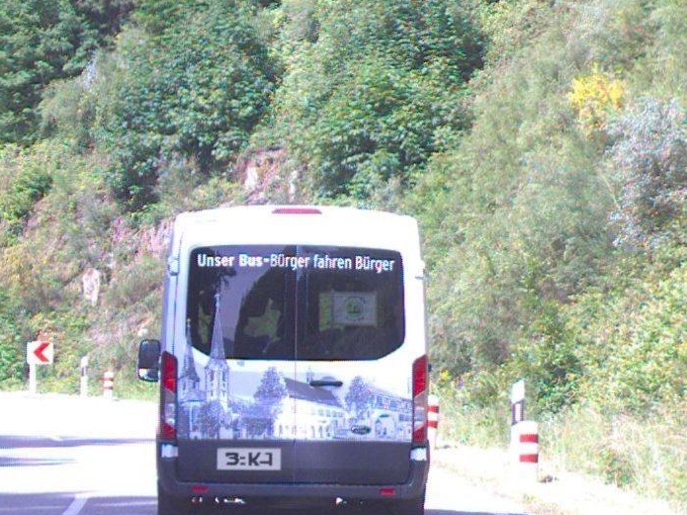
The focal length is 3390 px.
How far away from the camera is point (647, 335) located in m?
50.6

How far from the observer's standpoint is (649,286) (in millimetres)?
54452

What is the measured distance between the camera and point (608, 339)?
54.5 metres

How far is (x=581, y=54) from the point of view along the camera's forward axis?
248 feet

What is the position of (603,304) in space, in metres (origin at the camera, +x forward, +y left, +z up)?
(55.73, -4.28, -0.77)

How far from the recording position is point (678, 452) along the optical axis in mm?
36711

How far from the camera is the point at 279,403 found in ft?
78.2

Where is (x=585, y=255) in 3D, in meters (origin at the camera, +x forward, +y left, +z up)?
(57.61, -4.12, 0.03)

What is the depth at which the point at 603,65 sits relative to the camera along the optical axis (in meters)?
74.9

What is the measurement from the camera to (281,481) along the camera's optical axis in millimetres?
23831

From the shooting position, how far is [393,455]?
940 inches

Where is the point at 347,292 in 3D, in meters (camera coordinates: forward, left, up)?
(23.90, -0.03, -0.24)
